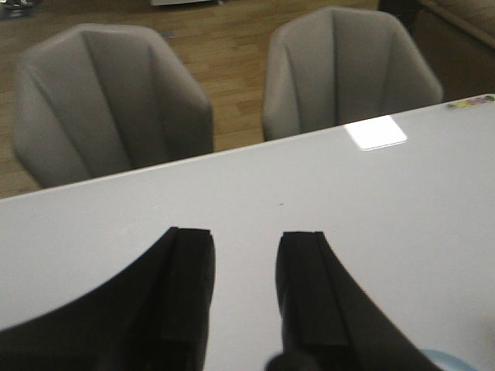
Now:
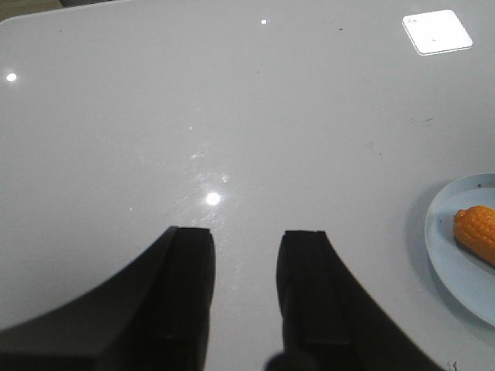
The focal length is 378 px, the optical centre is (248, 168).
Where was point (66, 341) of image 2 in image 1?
on the gripper
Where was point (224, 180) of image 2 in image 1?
out of view
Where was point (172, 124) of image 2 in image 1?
hidden
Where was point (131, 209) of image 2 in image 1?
out of view
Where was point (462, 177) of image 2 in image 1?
hidden
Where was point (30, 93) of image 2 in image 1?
out of view
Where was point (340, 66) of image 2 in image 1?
hidden
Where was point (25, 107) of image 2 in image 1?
out of view
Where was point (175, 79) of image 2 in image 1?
hidden
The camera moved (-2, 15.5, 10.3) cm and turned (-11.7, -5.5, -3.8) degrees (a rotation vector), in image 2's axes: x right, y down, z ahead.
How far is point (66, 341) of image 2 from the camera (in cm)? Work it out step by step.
In image 1: it moves with the camera, so can't triangulate
Estimated depth ~ 6.1 cm
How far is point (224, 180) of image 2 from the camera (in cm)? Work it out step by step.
In image 1: out of view, so can't triangulate
Estimated depth ~ 50.0 cm
